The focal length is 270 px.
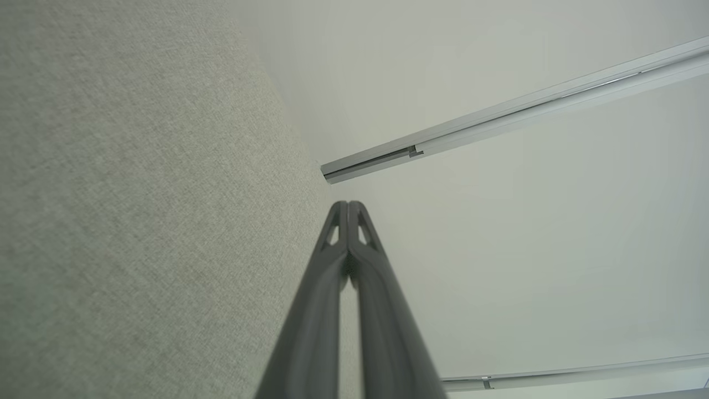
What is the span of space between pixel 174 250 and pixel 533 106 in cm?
68.0

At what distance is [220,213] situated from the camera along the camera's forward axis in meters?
0.196

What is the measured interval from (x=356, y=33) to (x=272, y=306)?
537 millimetres

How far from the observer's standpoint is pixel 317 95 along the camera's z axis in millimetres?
622

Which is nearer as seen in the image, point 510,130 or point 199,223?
point 199,223

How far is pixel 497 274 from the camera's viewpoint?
0.792 meters

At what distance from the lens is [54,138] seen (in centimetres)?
12.0

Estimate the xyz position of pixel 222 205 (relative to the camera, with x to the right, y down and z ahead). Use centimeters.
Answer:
(-9.8, 1.1, 20.1)

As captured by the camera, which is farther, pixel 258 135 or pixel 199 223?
pixel 258 135

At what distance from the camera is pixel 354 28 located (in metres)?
0.545

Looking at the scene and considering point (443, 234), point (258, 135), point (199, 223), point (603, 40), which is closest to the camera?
point (199, 223)

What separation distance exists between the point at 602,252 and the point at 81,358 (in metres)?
0.985

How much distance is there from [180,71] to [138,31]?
34 mm

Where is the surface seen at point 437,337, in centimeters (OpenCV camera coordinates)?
(29.5, 52.1, 95.4)

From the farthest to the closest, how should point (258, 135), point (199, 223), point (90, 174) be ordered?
point (258, 135) → point (199, 223) → point (90, 174)

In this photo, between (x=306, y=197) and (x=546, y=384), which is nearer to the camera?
(x=306, y=197)

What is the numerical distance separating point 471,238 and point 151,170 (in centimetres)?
75.8

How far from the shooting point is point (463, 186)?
687mm

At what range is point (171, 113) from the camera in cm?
18.4

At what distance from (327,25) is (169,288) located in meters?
0.563

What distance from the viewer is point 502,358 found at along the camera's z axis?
0.944 metres

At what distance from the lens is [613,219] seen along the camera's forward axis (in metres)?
0.658

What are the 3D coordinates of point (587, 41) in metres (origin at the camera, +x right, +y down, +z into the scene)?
(0.448, -0.288, 0.498)
